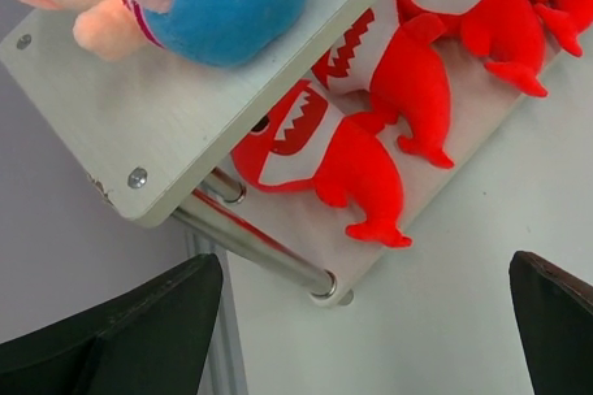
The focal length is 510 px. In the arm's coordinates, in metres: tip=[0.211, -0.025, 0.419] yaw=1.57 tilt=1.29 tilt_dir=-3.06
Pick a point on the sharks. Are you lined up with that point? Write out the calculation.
Sharks: at (393, 83)
Going straight down, the gripper lands at: (480, 375)
Gap right in the image ≈ -0.050 m
Gap up in the image ≈ 0.269 m
Image right, in the arm's axes = (cos(yaw), sin(yaw)) = (cos(1.57), sin(1.57)) = (0.001, 1.000)
Image up, in the arm's axes = (-sin(yaw), cos(yaw)) = (-1.000, 0.001)
Move = gap right × image right + gap up × image up = -0.050 × (0.001, 1.000) + 0.269 × (-1.000, 0.001) = (-0.269, -0.050) m
Target = tip + move = (0.211, -0.025) + (-0.269, -0.050) = (-0.058, -0.075) m
Distance to move = √((-0.269)² + (-0.050)²) = 0.274 m
Lined up (within 0.02 m)? 0.274 ≥ 0.02, so no
